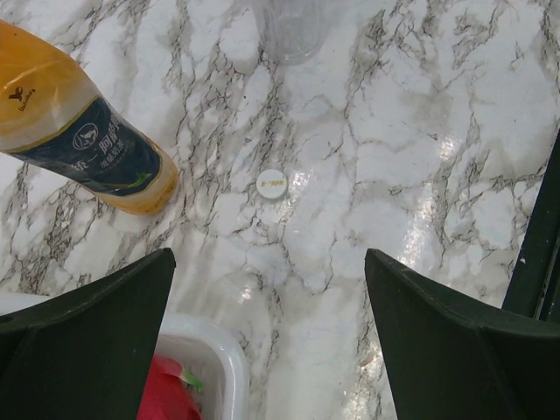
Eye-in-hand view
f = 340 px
Question: Depth to the bottle at column 61, row 127, please. Round it. Say it as you would aloud.
Answer: seven inches

Question: Euclidean distance, fingertips → the white cap? Round it. Say it as you would aloud.
Answer: seven inches

Question: You're trying to reach the bottle at column 61, row 127. Move left or right?
Answer: left

Question: How long is a straight line from the fingertips to the blue label? Round it. Say it as you would aloud.
Answer: five inches

